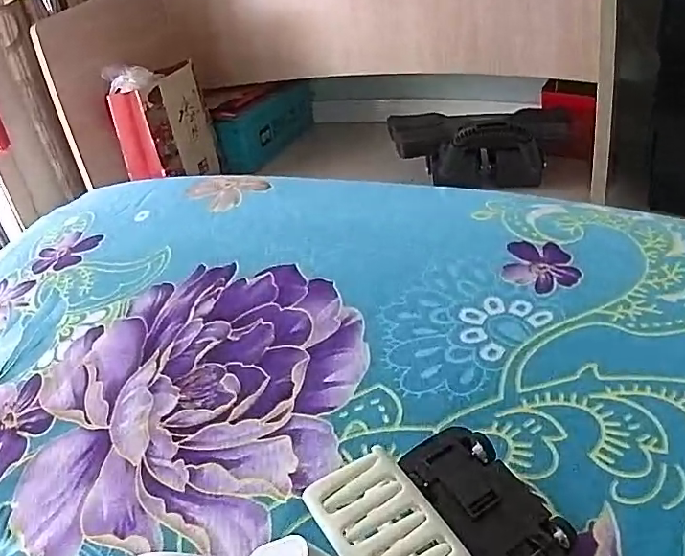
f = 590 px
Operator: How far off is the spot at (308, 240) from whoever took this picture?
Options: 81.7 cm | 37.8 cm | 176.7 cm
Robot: 37.8 cm
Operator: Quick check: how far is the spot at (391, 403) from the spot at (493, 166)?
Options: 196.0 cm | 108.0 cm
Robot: 108.0 cm
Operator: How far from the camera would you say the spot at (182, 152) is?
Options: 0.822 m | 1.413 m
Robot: 1.413 m
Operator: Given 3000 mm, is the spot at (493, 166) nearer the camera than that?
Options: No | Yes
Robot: Yes
